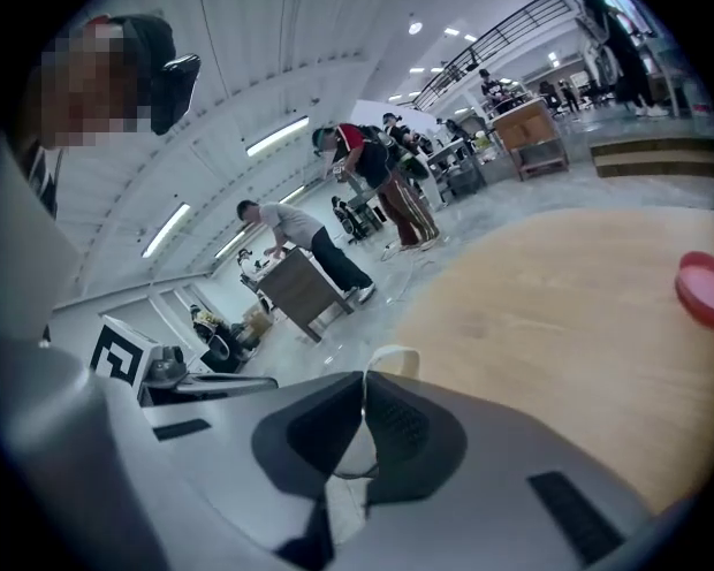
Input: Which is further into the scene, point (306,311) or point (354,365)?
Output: point (306,311)
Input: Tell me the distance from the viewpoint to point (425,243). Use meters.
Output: roughly 1.75m
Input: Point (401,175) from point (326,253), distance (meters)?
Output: roughly 1.04m
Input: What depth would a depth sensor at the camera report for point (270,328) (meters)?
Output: roughly 3.53m
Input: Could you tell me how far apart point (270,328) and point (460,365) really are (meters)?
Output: roughly 4.01m
